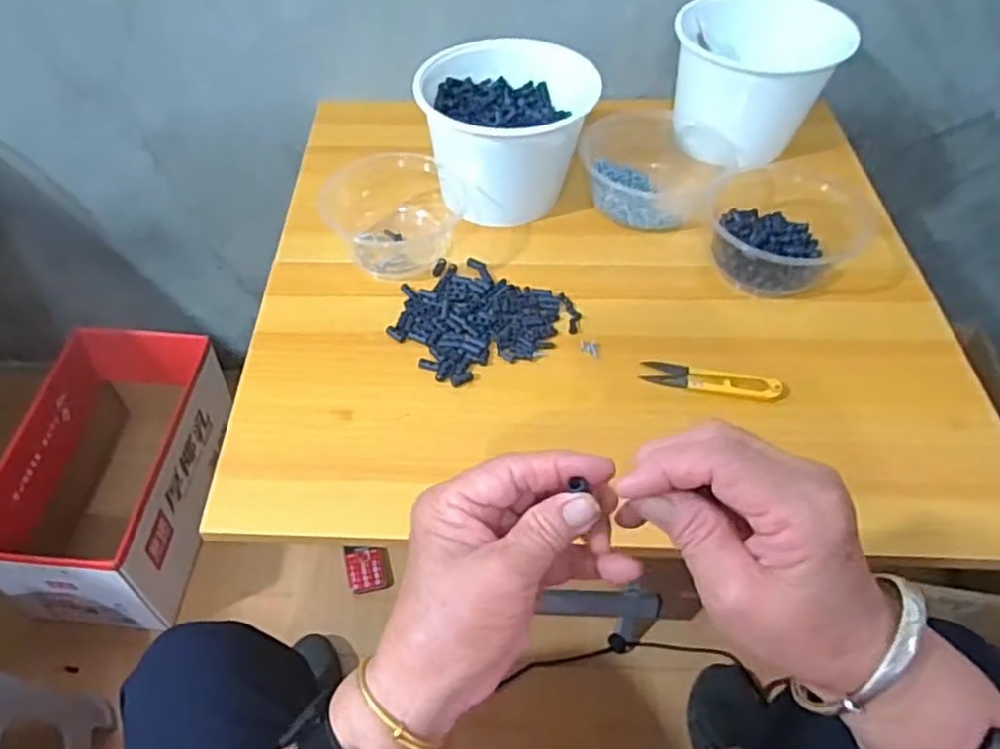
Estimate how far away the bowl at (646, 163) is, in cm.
69.4
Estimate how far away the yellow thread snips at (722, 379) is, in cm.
55.2
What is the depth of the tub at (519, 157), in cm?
67.7
